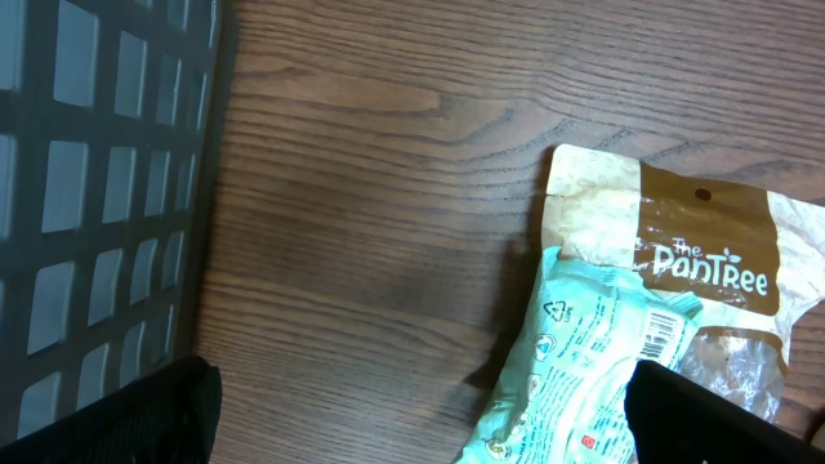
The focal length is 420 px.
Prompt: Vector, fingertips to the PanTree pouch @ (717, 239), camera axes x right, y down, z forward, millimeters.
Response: [144, -31, 100]

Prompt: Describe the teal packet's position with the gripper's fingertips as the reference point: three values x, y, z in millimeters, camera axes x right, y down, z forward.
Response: [81, 5, 85]

